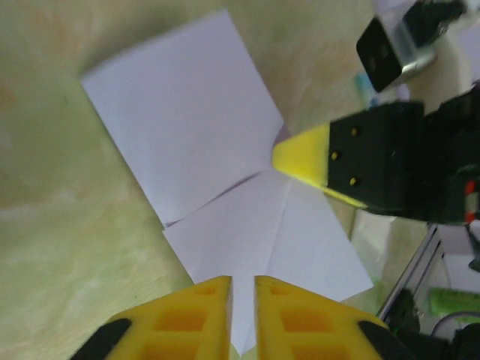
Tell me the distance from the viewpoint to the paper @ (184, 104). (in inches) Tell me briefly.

Looking through the camera, the paper @ (184, 104) is about 7.0 in away.

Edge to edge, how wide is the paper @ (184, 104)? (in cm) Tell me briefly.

To grasp the paper @ (184, 104), the gripper must open about 9.8 cm.

